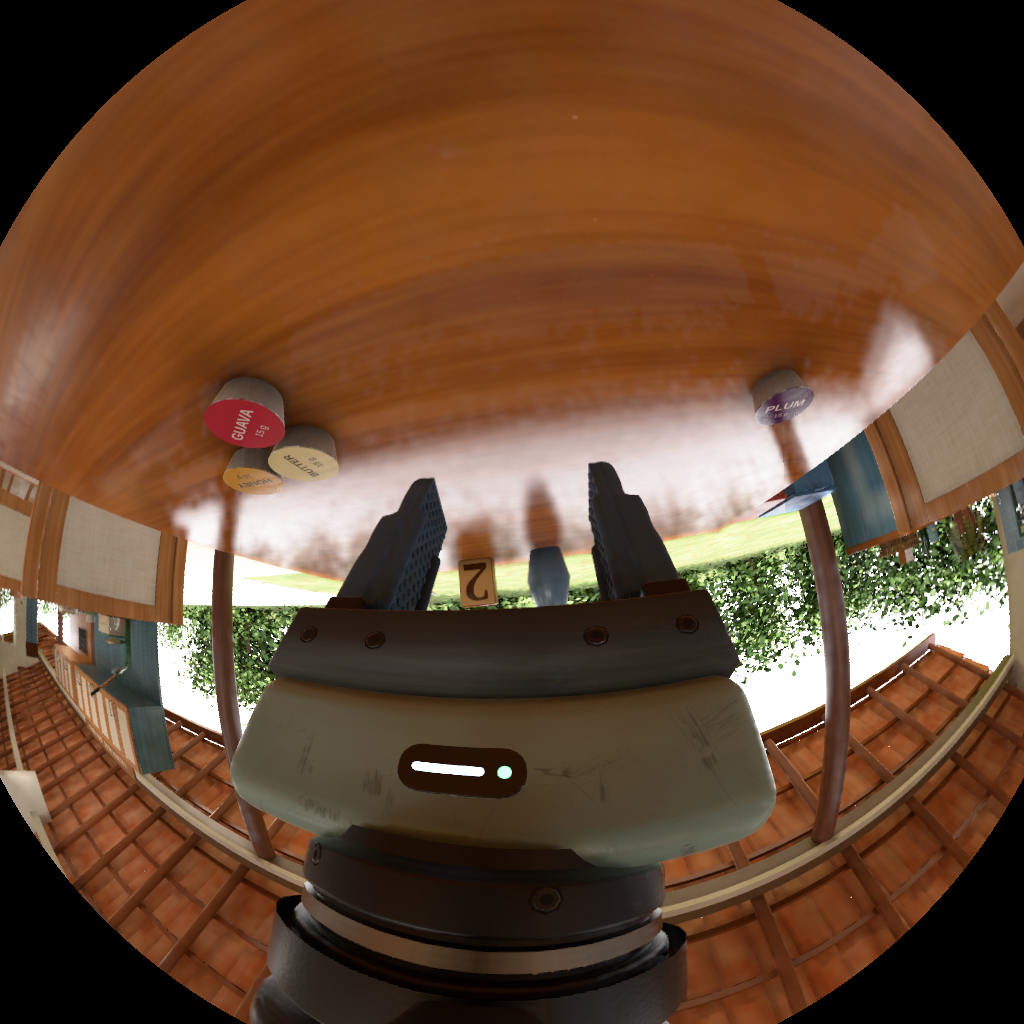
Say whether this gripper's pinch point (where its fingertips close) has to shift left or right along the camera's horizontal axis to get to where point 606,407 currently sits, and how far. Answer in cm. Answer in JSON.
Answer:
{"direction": "right", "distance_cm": 5.5}

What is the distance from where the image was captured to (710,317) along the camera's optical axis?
0.122 meters

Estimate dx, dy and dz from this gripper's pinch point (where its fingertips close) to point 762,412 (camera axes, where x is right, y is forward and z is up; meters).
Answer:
(0.154, 0.016, 0.055)

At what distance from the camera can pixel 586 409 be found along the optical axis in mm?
193

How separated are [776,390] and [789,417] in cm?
4.0

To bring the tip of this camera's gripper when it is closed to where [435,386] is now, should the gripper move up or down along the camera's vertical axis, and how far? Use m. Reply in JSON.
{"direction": "up", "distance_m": 0.055}

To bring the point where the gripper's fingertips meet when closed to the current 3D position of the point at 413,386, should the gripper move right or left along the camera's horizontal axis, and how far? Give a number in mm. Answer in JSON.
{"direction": "left", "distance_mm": 49}

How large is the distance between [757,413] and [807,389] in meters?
0.038

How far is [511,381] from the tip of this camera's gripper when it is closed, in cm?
5.9

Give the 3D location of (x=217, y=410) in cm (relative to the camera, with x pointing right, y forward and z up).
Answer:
(-13.5, 11.5, 4.7)

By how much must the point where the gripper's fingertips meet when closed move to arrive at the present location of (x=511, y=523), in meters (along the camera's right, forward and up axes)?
(-0.001, 0.249, -0.020)

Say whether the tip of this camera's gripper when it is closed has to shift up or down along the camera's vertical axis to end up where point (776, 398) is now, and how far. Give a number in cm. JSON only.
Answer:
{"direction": "up", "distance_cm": 6.0}

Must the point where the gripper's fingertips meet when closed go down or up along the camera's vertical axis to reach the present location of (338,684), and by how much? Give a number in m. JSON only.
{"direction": "down", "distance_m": 0.040}

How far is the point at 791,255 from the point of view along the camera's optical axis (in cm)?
8.0

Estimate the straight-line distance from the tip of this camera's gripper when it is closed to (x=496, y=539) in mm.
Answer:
319

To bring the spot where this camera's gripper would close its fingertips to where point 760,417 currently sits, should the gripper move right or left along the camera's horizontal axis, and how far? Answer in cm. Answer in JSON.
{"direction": "right", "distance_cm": 15.7}

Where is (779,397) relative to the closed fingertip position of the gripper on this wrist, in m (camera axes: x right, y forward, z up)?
(0.156, 0.000, 0.060)

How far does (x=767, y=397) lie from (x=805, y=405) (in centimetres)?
3.9

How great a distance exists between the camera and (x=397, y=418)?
180 millimetres

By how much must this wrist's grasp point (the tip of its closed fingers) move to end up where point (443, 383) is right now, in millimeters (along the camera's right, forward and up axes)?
(-34, 5, 56)
